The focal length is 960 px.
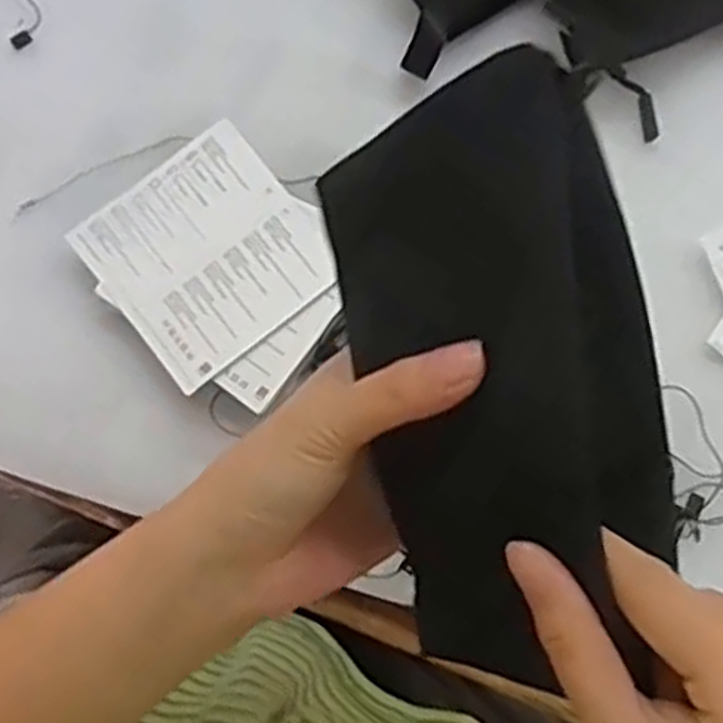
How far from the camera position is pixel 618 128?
470mm

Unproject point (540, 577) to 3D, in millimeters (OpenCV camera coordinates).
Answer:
(49, 59, 264)

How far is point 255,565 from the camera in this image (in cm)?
31.3

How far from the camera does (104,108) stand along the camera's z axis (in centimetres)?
49.3

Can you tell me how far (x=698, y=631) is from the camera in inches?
9.52

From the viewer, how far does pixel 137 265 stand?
0.460 m

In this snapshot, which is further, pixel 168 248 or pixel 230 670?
pixel 168 248

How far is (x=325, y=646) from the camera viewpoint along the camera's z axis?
0.449 meters

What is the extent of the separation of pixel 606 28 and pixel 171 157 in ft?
0.732

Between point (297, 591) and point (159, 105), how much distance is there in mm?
278

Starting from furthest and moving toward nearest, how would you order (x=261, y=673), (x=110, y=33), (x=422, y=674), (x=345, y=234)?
(x=110, y=33)
(x=422, y=674)
(x=261, y=673)
(x=345, y=234)

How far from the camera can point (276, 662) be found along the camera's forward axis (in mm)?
419

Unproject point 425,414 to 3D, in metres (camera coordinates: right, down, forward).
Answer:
(0.018, 0.015, 0.274)

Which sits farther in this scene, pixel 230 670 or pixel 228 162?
pixel 228 162

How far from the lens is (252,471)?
30.8cm

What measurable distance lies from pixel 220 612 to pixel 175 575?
20 millimetres

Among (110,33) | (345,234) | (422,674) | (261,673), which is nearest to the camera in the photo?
(345,234)

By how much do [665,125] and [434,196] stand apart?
0.246m

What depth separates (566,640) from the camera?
26.0 cm

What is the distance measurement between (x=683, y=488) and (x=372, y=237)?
234 millimetres

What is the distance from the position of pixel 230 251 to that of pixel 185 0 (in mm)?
146

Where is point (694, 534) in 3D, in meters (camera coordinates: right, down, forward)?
(0.151, 0.078, 0.437)

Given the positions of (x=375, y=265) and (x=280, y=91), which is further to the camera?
(x=280, y=91)
